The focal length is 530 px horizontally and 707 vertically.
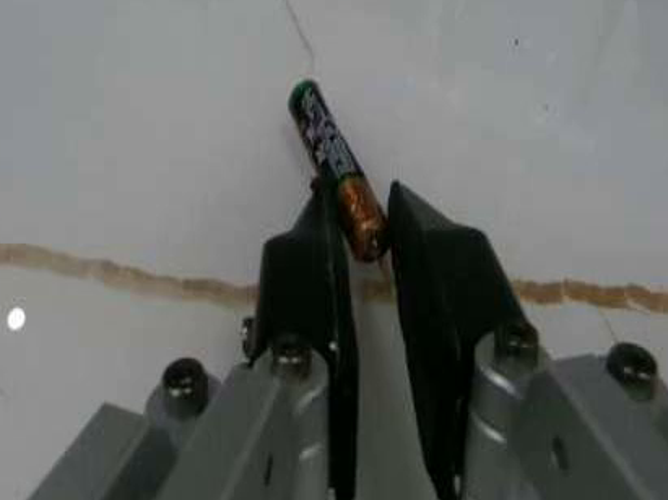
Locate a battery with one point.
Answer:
(332, 168)

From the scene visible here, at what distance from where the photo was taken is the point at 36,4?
0.520ft

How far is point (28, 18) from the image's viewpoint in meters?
0.155

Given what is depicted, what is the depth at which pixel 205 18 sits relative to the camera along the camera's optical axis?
0.163m

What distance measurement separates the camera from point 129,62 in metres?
0.152

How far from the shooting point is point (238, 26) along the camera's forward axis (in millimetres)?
165

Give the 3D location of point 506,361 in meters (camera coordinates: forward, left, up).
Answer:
(0.086, -0.027, -0.013)

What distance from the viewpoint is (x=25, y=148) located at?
136 mm

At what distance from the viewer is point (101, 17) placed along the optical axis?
0.516 feet

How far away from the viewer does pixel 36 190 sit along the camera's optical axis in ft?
0.435
